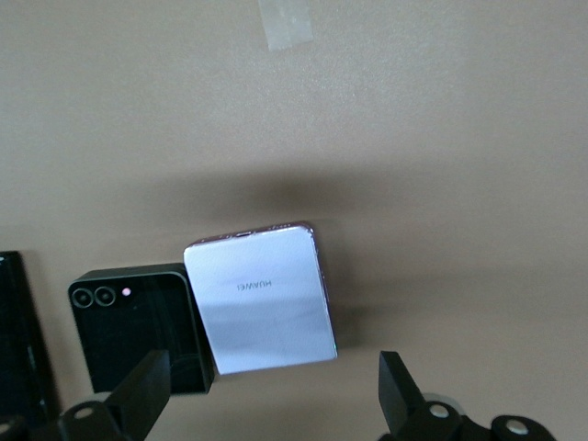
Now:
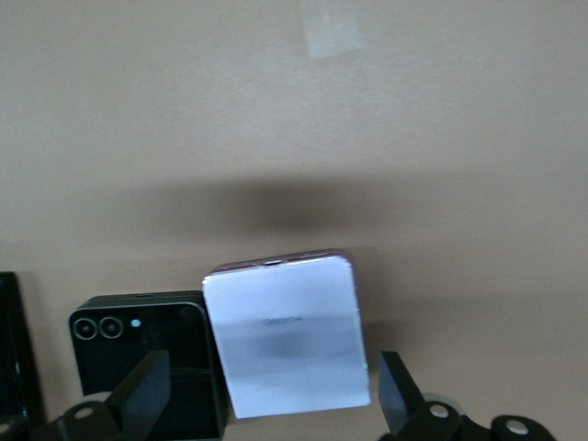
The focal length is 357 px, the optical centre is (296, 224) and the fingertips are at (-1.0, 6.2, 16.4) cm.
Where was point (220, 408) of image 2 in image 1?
[204, 367]
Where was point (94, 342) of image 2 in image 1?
[90, 309]
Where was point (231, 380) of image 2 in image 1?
[213, 340]
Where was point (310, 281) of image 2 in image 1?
[277, 249]
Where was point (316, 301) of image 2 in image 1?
[283, 267]
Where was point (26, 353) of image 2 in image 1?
[32, 320]
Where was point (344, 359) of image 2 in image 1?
[310, 318]
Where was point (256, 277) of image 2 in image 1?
[229, 248]
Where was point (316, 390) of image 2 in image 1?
[288, 347]
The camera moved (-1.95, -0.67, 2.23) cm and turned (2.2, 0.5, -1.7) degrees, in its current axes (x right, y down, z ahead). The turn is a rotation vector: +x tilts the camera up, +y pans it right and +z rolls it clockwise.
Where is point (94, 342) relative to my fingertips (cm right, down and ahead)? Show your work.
In image 1: (90, 309)
Lens distortion: small
Without the rotation = (90, 309) rotated by (-2.2, -0.5, 1.7) degrees = (81, 318)
Shift in y = 318 - 342 = -24 px
Pixels from centre = 318 - 224 = 94 px
Depth = (focal length * move down - pixels from centre * move ahead) / shift = (357 * (-0.67) - 94 * 2.23) / (-24) = (-239.19 - 209.62) / (-24) = -448.81 / (-24) = 18.7 cm
Right of the camera = (x - centre x) * depth / focal length = (94 - 296) * 18.7 / 357 = -10.6 cm
Down from the camera = (y - centre y) * depth / focal length = (342 - 224) * 18.7 / 357 = 6.2 cm
Offset = (right, down, depth) - fingertips = (-10.6, 6.2, 18.7) - (-1.0, 6.2, 16.4) = (-9.6, 0.0, 2.3) cm
Is that point where the fingertips would close? no
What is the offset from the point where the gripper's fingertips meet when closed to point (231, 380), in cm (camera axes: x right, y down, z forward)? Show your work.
In image 1: (213, 340)
Lens distortion: small
Without the rotation = (213, 340) rotated by (-2.2, -0.5, 1.7) degrees = (205, 353)
Shift in y = 353 - 380 = -27 px
Pixels from centre = 353 - 224 = 129 px
Depth = (focal length * move down - pixels from centre * move ahead) / shift = (357 * (-0.67) - 129 * 2.23) / (-27) = (-239.19 - 287.67) / (-27) = -526.86 / (-27) = 19.5 cm
Right of the camera = (x - centre x) * depth / focal length = (231 - 296) * 19.5 / 357 = -3.6 cm
Down from the camera = (y - centre y) * depth / focal length = (380 - 224) * 19.5 / 357 = 8.5 cm
Offset = (right, down, depth) - fingertips = (-3.6, 8.5, 19.5) - (-1.0, 6.2, 16.4) = (-2.6, 2.3, 3.1) cm
Is that point where the fingertips would close? no
